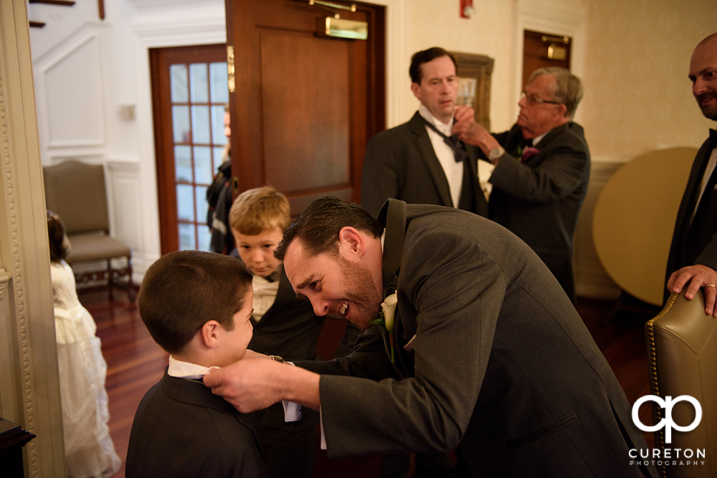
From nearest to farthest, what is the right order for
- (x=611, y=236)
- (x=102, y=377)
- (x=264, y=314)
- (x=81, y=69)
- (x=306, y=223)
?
1. (x=306, y=223)
2. (x=264, y=314)
3. (x=102, y=377)
4. (x=611, y=236)
5. (x=81, y=69)

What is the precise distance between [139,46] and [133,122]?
69 centimetres

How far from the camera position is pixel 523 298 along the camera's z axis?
4.11 feet

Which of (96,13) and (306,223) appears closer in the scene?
(306,223)

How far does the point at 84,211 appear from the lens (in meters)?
5.51

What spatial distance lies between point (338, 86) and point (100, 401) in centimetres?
215

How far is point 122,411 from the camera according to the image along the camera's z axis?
10.7ft

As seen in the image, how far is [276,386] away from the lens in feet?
3.82

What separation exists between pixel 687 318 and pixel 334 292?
3.18ft

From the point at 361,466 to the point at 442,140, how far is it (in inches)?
65.4

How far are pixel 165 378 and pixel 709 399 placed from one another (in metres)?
1.39

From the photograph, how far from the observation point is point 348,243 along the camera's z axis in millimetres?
1354

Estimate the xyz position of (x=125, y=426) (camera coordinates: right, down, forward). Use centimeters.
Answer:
(-123, 99, 310)

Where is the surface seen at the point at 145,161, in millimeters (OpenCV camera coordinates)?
(-1995, -727, 5520)

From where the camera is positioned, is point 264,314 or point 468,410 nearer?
point 468,410

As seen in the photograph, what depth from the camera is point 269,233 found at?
6.95 feet

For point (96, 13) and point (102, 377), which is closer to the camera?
point (102, 377)

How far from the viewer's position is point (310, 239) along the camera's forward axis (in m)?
1.35

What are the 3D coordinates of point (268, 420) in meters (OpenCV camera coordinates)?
(-0.29, 0.59, 1.92)

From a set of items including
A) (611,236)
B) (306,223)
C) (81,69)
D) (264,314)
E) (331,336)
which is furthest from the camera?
(81,69)

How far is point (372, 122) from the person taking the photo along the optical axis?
12.4ft

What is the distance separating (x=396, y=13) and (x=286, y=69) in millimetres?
917

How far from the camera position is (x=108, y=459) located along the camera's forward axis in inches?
106
